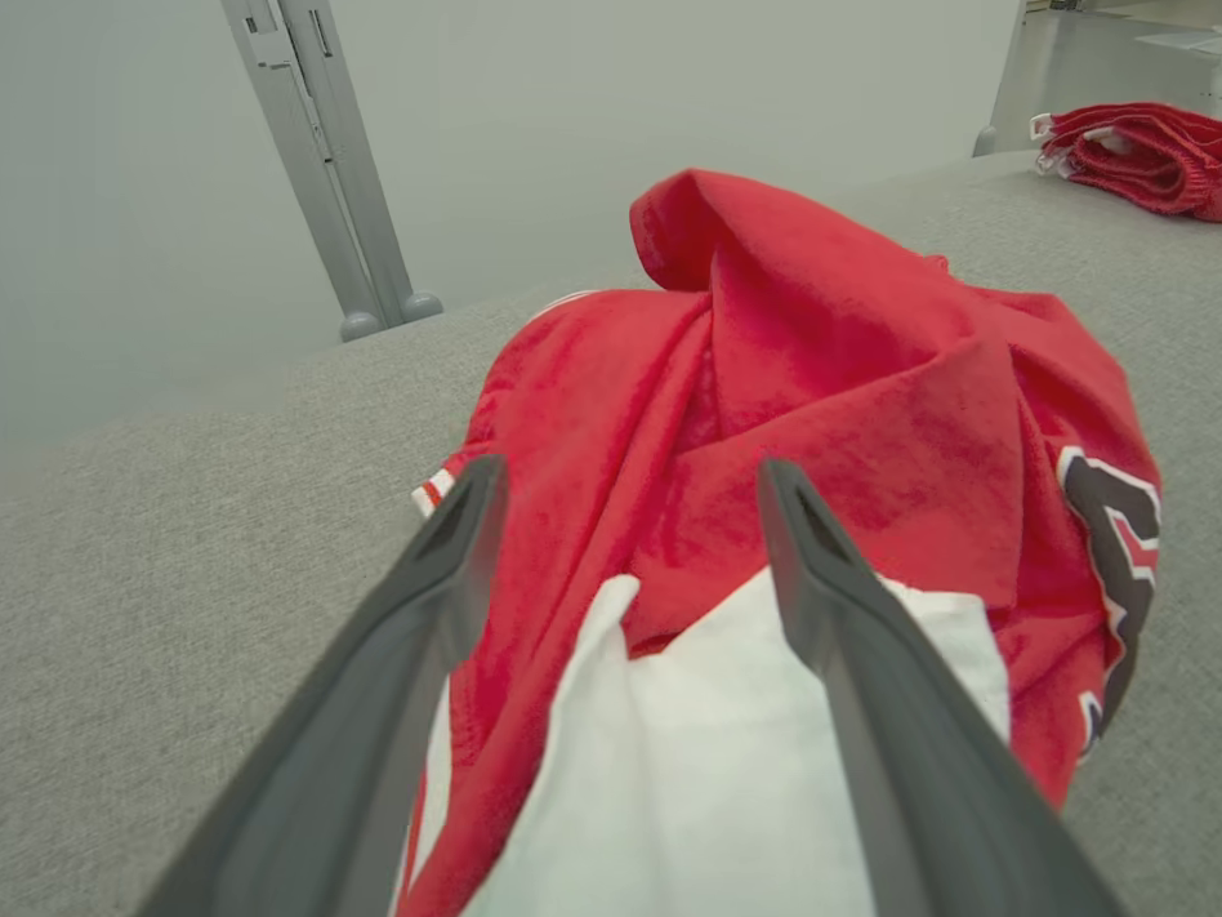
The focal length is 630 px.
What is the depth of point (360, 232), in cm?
60.8
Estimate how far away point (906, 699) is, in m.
0.07
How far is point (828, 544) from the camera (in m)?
0.09
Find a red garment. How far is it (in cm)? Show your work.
Position in the image: (1155, 152)
Edge pixels: (1187, 213), (1213, 118)
Size in the image = sqrt((1213 - 1187)^2 + (213 - 118)^2) = 98 px
Real size: about 5.5 cm
Depth = focal length * real size / size in the image = 630 * 5.5 / 98 = 35.4 cm
